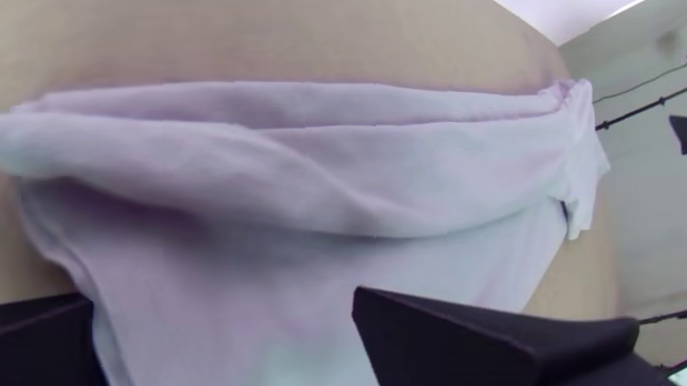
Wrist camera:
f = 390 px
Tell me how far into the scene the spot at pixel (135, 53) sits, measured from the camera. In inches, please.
4.5 inches
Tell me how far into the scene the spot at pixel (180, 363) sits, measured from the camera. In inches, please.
3.7 inches
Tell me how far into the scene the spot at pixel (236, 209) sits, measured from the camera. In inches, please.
4.6 inches
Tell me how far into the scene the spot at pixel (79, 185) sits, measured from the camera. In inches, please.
3.5 inches
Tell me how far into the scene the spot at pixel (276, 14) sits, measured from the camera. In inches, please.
6.5 inches
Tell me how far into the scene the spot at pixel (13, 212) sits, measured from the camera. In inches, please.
3.0 inches
